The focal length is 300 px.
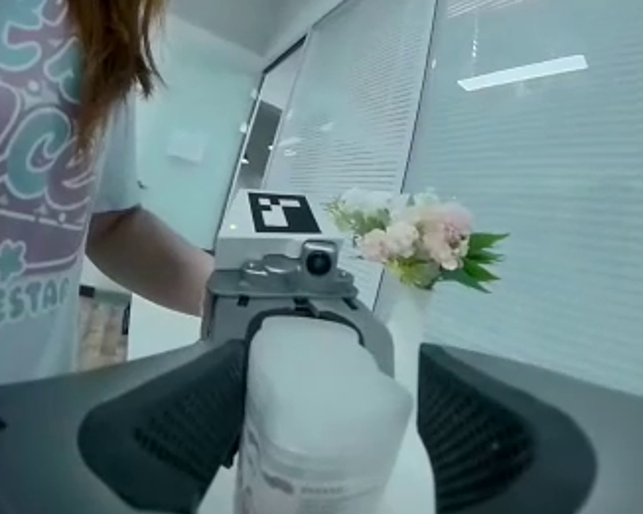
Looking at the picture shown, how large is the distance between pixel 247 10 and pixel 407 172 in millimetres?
2636

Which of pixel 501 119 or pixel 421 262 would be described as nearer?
pixel 421 262

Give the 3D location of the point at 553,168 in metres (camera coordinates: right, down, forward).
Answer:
(0.457, -0.159, 0.475)

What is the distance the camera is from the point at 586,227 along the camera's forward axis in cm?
42.5

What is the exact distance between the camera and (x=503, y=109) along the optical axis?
0.557 metres

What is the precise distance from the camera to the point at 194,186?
2451 millimetres

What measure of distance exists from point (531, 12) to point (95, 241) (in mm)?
980

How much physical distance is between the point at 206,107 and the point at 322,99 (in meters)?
1.610

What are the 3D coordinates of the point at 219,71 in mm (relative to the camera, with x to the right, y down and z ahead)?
(-931, -1632, 2257)

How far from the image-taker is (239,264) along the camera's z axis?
0.207m

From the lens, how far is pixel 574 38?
407 mm

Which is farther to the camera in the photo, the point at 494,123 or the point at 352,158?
the point at 352,158

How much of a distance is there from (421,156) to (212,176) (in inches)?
86.17

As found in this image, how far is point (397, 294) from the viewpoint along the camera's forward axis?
16.27 inches

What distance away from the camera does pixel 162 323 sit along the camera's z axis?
57.4 centimetres

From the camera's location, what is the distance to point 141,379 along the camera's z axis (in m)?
0.064

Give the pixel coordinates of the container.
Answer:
(310, 453)

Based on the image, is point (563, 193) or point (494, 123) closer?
point (563, 193)
